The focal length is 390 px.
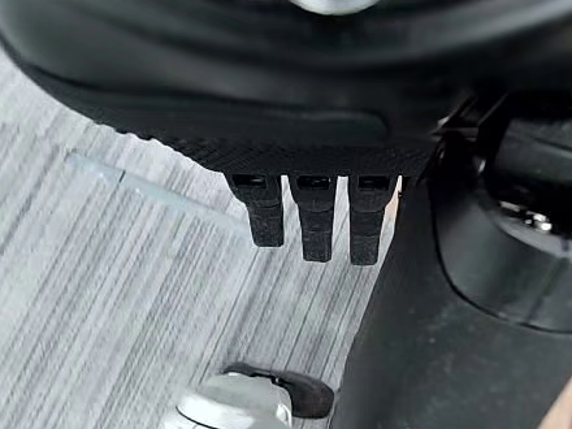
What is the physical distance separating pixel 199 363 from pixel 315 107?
0.620 meters

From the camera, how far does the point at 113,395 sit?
0.593 metres

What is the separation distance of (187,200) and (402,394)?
632 mm

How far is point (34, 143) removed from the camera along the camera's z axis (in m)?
0.660

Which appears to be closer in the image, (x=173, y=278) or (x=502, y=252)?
(x=502, y=252)

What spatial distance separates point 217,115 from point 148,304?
613mm

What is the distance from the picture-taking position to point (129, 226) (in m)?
0.642

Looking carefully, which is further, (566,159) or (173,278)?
(173,278)

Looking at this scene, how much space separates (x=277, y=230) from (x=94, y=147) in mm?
575

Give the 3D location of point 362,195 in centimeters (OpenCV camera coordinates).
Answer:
(2.6, -0.7, 13.4)

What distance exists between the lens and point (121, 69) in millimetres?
54

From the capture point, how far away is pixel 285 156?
0.303 ft

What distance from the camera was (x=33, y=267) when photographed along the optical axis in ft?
2.043

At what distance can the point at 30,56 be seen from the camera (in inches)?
2.22

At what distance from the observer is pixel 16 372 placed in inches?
23.34

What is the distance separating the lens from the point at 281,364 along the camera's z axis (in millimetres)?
618

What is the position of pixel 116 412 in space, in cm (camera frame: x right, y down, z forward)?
(-24.0, 28.5, 58.9)

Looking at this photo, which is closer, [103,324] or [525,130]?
[525,130]

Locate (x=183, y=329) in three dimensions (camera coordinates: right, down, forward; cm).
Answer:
(-15.2, 17.6, 61.6)

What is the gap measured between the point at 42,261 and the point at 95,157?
0.556 ft

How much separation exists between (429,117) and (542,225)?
0.022 m
